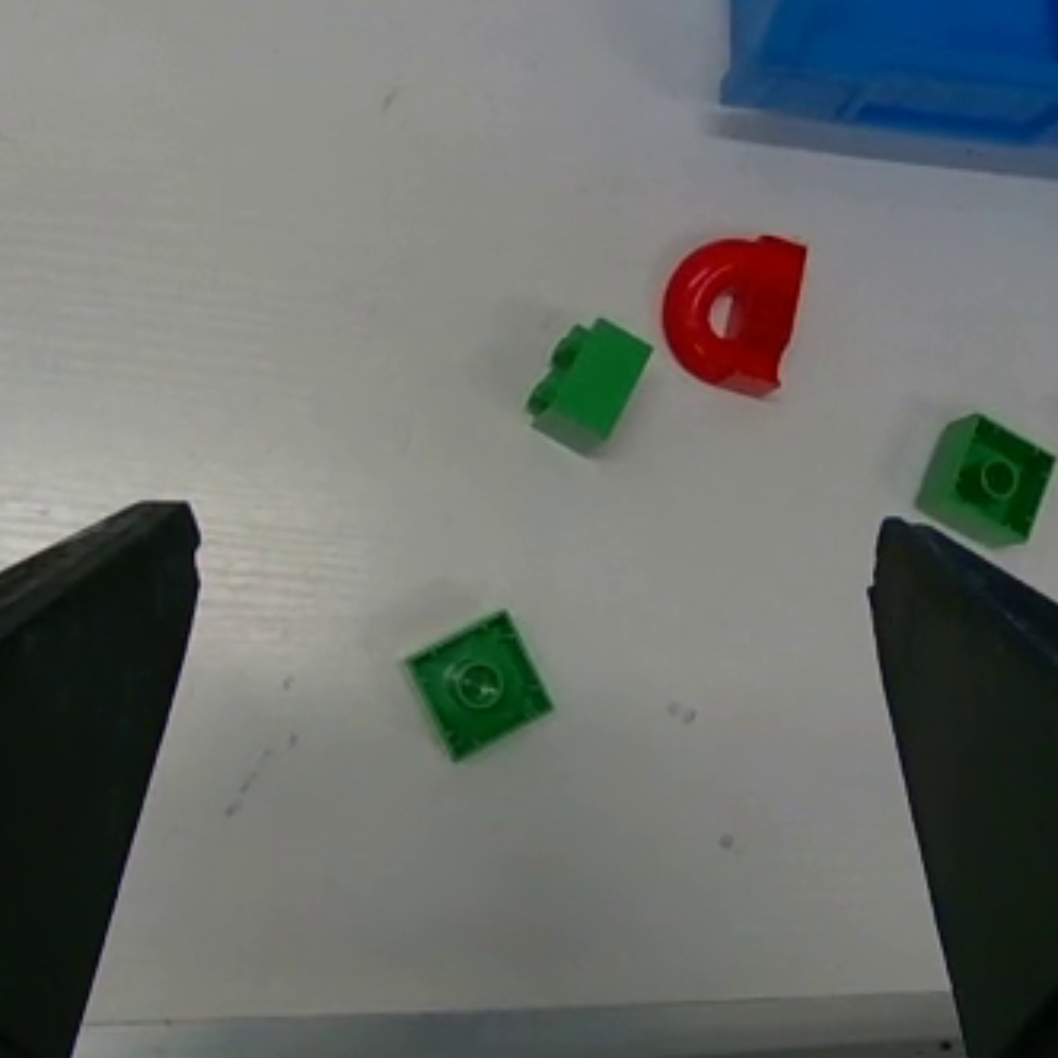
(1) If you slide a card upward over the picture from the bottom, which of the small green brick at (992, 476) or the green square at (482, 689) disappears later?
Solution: The small green brick.
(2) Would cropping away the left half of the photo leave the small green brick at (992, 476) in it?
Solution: Yes.
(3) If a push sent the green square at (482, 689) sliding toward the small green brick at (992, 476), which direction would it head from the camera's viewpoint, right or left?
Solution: Right.
